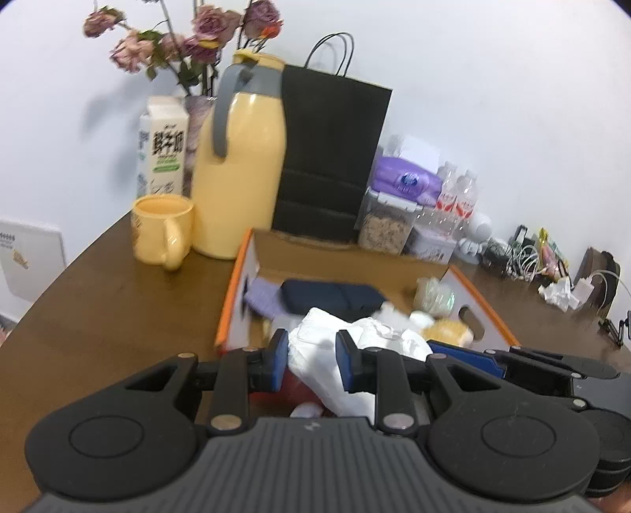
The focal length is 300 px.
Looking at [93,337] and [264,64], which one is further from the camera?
[264,64]

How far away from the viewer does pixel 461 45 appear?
498 millimetres

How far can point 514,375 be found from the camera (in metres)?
0.160

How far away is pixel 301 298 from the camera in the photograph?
0.339 m

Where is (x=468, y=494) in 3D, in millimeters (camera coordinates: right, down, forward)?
(28, 41, 35)

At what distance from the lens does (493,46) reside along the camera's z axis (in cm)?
48.9

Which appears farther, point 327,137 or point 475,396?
point 327,137

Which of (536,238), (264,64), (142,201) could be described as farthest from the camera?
(536,238)

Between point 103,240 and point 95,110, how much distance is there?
15.94 inches

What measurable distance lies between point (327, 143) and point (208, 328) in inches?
15.27

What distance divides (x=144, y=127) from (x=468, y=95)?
0.711 metres

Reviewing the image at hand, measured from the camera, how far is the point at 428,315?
39.0cm

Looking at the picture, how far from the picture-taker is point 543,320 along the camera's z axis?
0.516 metres

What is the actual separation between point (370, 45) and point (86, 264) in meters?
0.682

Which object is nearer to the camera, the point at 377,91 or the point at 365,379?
the point at 365,379

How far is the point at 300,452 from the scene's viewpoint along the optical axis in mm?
50

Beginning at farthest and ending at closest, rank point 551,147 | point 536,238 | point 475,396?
point 536,238
point 551,147
point 475,396

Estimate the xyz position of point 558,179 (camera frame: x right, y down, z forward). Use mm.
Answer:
(788, -270, 672)

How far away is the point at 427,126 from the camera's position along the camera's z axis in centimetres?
60.3

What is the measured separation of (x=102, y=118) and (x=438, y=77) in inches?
32.12

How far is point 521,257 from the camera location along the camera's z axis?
712mm

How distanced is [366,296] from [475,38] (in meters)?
0.696

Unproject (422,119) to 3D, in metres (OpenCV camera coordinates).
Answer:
(0.255, -0.336, 0.594)
